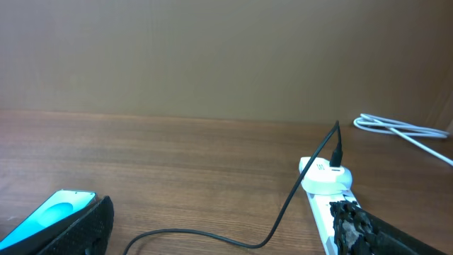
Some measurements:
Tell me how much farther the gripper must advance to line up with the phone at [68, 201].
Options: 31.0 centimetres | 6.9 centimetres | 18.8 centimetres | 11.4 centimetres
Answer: 18.8 centimetres
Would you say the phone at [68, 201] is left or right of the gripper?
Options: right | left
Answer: left
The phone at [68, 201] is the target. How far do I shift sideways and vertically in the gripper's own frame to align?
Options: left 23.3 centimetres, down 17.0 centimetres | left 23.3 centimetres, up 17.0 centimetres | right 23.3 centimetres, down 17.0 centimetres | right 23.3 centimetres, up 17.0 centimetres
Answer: left 23.3 centimetres, down 17.0 centimetres
